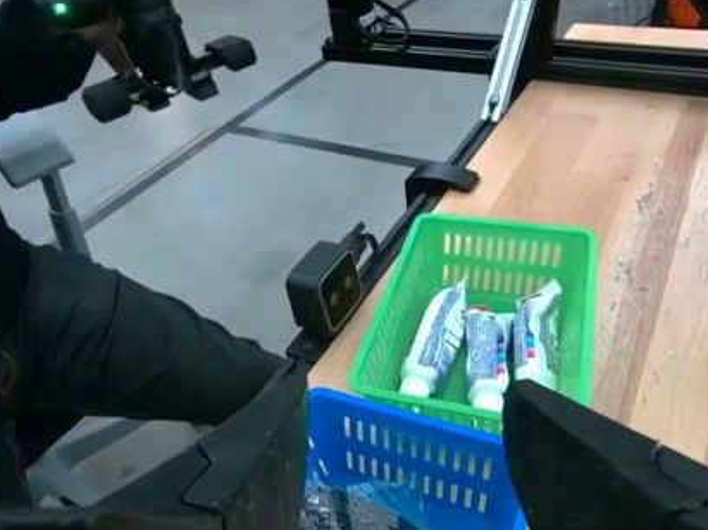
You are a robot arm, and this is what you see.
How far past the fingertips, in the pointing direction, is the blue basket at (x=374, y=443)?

Roughly 135 mm

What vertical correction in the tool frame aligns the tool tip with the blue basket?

105 mm down

